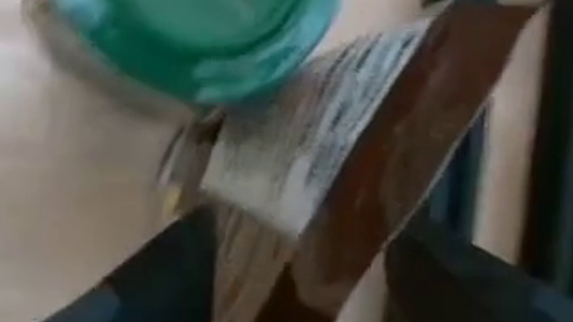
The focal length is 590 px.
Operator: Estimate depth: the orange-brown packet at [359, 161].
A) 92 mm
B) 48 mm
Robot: A
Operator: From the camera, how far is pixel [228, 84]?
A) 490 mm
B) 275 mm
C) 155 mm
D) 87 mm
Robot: D
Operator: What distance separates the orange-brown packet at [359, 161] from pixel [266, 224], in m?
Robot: 0.024 m.
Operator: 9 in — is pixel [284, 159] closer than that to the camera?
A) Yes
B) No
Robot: A
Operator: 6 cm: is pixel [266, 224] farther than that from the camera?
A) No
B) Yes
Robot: B
